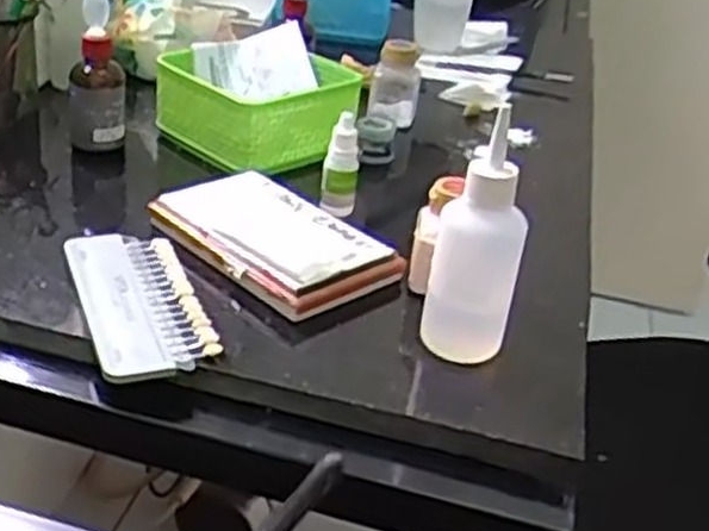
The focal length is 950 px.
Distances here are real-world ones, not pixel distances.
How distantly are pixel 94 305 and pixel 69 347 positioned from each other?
3.5 cm

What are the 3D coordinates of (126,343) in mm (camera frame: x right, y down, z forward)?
(-127, 44, 523)

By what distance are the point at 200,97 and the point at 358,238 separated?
0.672 ft

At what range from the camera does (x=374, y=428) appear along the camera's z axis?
20.18 inches

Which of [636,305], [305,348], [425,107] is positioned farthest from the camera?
[636,305]

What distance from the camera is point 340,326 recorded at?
1.918ft

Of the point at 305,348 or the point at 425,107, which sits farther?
the point at 425,107

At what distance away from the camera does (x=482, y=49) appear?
110.3 centimetres

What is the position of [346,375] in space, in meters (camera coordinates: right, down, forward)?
(-0.005, 0.067, 0.577)

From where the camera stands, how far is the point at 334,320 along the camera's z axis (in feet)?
1.918

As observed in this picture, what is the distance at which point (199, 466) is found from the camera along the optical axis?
509 millimetres

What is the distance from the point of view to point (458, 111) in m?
0.951

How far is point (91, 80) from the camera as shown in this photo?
720mm

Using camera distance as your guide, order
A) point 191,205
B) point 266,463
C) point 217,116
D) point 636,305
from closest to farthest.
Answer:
point 266,463, point 191,205, point 217,116, point 636,305

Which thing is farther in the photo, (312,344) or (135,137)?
(135,137)

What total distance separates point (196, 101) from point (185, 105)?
0.057ft

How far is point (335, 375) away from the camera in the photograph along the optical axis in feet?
1.879

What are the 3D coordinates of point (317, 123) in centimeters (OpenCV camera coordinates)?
(-3.0, -11.5, 76.3)

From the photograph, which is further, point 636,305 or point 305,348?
point 636,305

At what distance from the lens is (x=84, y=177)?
0.727 metres

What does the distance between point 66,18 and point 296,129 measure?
0.905 feet

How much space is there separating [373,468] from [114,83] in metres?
0.377

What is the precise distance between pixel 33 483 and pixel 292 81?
43.3 cm
